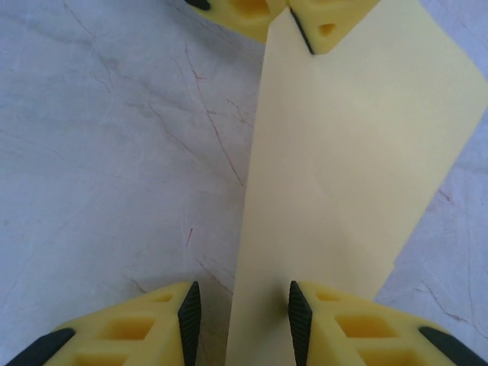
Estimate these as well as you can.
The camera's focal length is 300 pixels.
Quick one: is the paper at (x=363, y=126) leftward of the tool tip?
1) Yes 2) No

2)

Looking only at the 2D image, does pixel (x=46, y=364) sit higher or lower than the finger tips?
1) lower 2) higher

1)

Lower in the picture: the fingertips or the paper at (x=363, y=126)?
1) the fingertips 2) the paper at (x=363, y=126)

1)

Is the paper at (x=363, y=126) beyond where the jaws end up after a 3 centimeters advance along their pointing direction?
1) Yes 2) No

1)

